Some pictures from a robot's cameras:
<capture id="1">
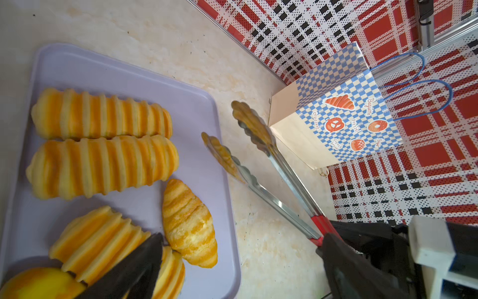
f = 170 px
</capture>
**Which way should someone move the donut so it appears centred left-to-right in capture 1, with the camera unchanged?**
left

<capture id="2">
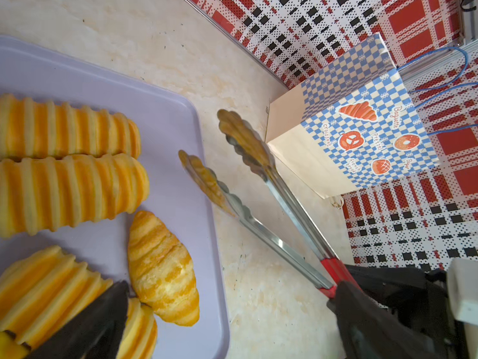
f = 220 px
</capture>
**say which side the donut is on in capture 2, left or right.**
right

